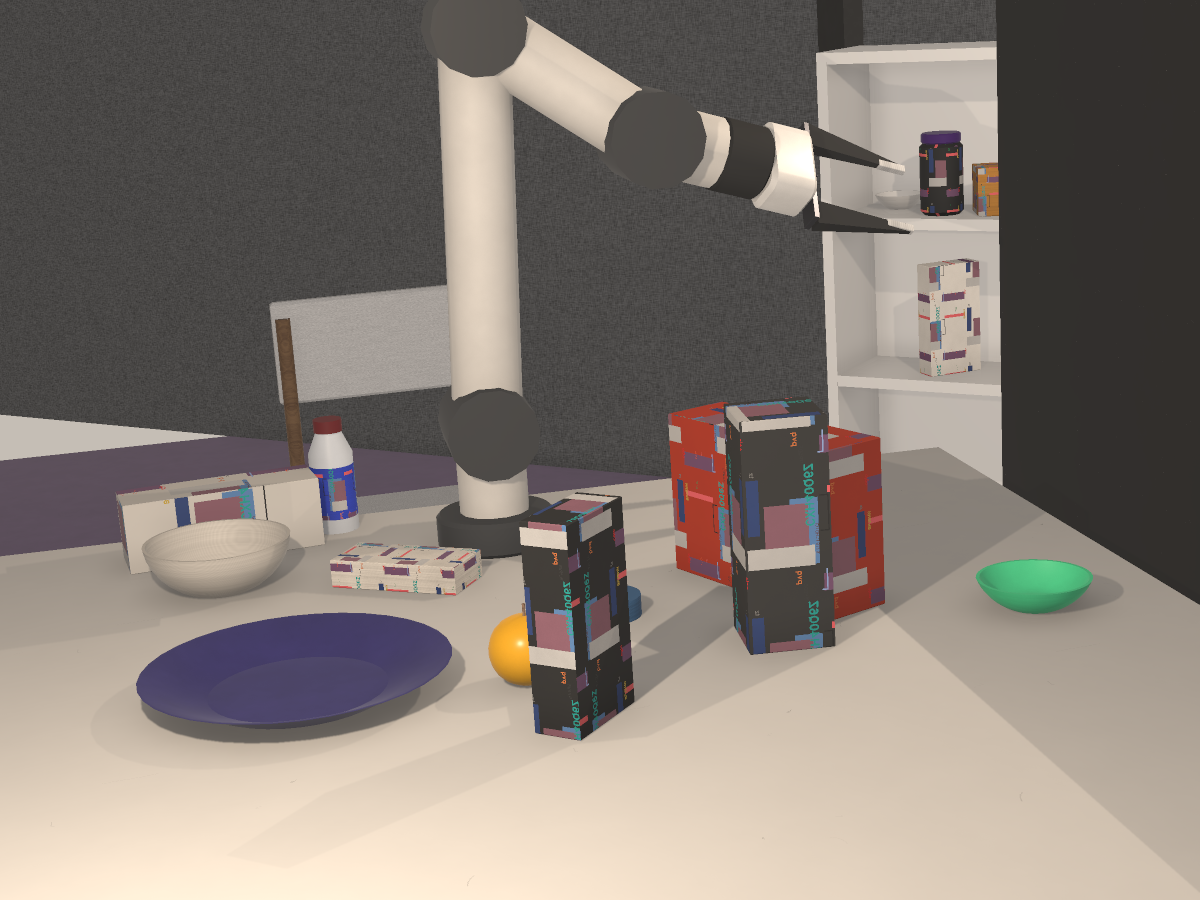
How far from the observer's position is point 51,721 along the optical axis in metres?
1.57

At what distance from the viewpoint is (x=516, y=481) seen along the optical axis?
6.361ft

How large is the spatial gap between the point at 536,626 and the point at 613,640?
7.0cm

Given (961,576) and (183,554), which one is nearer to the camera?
(961,576)

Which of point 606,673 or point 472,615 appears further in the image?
point 472,615

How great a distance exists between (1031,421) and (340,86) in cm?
394.5

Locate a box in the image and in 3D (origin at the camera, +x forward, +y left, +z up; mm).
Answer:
(406, 568), at (1831, 182, -111)

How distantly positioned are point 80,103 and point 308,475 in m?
4.69

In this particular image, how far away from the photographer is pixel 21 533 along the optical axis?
5.36 m

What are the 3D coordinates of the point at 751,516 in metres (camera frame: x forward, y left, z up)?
(1.587, -0.123, -0.054)

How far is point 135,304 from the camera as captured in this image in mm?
6426

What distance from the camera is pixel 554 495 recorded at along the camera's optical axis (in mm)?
2139

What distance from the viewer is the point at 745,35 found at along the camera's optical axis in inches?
198.68

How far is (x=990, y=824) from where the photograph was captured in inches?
50.40

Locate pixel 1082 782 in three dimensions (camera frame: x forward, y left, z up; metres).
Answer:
(1.334, -0.330, -0.228)

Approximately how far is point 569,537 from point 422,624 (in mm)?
288

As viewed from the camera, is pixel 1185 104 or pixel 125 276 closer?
pixel 1185 104

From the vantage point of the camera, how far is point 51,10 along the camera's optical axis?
20.682 feet
